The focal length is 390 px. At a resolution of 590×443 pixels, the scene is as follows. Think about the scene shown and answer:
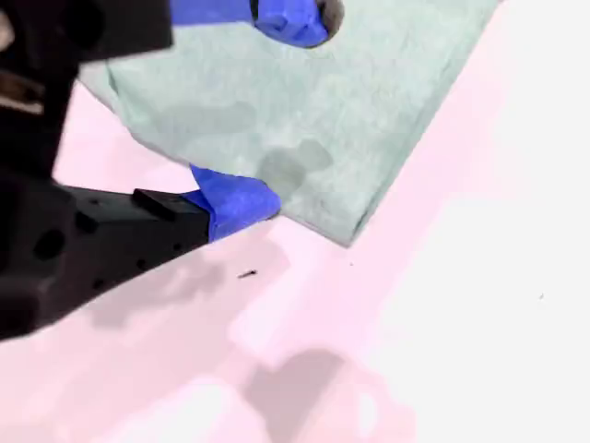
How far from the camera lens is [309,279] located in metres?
0.142

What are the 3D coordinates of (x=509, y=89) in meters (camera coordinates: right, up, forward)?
(0.068, 0.048, 0.141)

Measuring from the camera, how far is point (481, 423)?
0.127 metres

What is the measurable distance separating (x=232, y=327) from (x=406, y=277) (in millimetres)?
65

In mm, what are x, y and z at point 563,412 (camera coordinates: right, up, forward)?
(75, -66, 124)

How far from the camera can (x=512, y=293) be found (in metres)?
0.132

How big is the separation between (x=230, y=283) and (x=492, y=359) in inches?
3.64

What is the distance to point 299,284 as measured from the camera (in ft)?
0.468

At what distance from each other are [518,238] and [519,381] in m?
0.049

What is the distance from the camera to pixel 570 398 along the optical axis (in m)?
0.124

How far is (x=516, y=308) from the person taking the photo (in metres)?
0.131

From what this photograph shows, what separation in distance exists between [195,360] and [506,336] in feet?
0.349

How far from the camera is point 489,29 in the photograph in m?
0.144

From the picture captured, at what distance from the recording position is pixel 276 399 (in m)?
0.138
